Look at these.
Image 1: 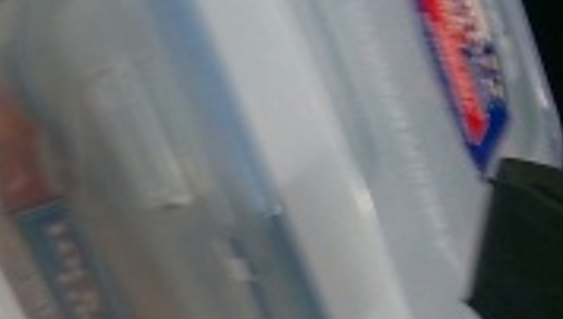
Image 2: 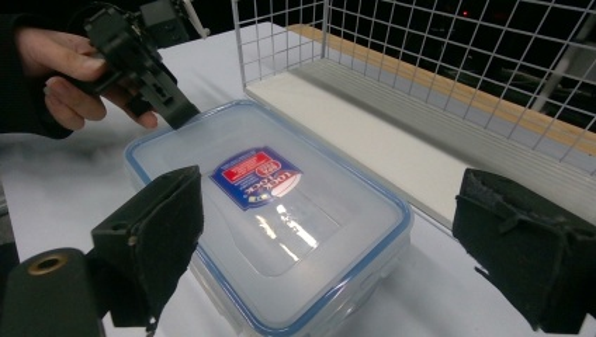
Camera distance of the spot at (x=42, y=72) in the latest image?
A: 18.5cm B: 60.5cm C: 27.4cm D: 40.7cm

C

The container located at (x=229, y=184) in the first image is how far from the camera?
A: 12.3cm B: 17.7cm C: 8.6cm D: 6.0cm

C

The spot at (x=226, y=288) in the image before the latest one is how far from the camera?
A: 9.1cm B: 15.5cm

A

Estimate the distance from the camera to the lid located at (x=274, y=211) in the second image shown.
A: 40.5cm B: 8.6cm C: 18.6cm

C

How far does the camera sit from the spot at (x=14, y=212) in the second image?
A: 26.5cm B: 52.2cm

A

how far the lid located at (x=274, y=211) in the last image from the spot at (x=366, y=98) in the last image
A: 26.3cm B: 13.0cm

A

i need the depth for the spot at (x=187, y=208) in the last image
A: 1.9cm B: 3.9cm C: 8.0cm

C

